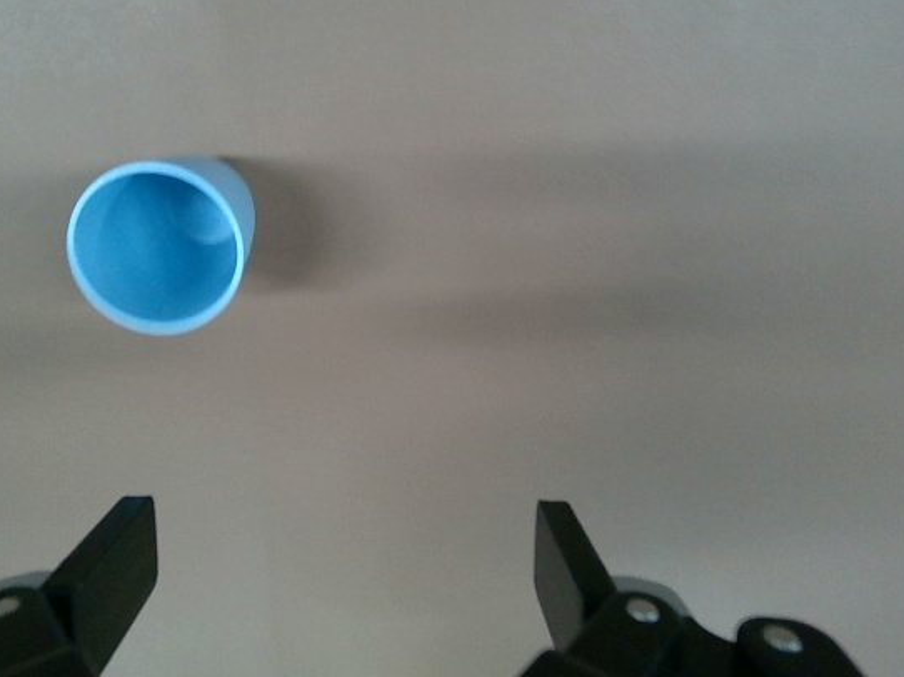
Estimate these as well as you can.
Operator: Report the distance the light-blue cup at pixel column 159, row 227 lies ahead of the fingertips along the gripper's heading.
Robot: Approximately 22.0 centimetres
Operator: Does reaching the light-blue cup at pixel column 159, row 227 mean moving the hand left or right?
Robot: Left
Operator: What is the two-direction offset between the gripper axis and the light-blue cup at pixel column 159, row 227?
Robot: Left: 12.3 centimetres, up: 6.5 centimetres
